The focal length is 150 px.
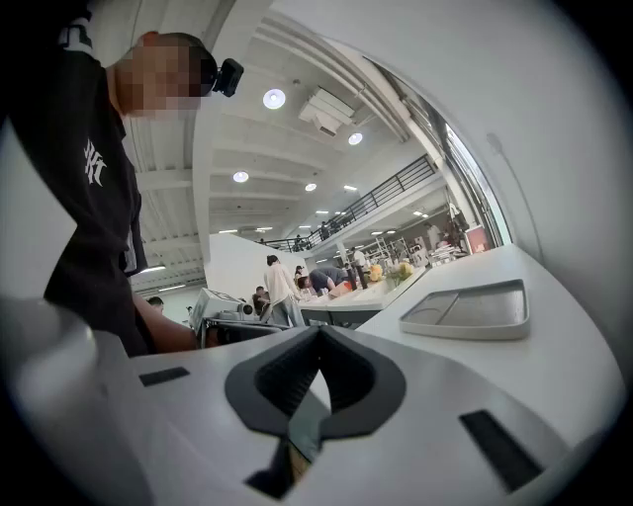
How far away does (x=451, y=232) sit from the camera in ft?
10.823

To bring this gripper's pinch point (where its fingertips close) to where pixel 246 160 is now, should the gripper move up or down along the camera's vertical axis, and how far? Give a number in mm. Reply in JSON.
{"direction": "up", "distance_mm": 2952}

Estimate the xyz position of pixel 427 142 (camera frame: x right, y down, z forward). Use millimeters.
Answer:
(3141, -3217, 3185)

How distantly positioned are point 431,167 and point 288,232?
21.963 ft

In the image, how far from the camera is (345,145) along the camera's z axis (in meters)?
4.695

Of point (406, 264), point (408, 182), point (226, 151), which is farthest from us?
point (408, 182)

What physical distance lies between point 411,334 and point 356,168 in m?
6.155

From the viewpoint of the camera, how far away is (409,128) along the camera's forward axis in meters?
3.381

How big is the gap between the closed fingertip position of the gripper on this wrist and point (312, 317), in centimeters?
108.3

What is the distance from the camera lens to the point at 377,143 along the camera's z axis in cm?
476.8

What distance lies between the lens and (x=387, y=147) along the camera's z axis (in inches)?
189.43

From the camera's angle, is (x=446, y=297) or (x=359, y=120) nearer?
(x=446, y=297)

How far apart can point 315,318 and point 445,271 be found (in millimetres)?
941

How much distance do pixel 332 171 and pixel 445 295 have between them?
630.7 centimetres

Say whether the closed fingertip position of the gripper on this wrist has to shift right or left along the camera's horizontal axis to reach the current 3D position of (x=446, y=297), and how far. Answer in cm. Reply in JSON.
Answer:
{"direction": "right", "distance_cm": 40.9}

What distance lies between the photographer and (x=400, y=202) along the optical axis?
4.827 metres

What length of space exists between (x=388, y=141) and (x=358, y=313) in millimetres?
6563

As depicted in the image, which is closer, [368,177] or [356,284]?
[356,284]

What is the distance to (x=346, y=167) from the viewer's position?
5359 mm

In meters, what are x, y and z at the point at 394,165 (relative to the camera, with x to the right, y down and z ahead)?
(2.735, -3.230, 4.714)

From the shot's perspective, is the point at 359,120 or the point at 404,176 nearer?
the point at 359,120

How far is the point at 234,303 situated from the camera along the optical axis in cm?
23.8

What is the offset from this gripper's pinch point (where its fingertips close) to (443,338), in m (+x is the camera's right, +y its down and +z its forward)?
(0.278, 0.135, 0.138)

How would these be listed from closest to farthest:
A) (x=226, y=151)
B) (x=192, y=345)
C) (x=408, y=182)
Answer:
1. (x=192, y=345)
2. (x=226, y=151)
3. (x=408, y=182)

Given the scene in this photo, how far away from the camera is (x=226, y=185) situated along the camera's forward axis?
439.2cm

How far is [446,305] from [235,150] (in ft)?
17.360

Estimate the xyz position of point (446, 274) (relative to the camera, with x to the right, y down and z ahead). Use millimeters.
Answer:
(713, 120, 689)
